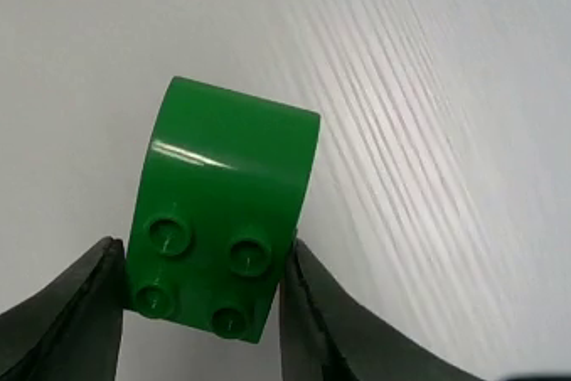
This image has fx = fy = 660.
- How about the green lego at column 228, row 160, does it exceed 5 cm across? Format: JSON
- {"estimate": false}
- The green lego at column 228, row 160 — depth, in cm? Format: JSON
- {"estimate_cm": 12.4}
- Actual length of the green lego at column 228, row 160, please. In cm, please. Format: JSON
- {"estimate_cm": 4.8}
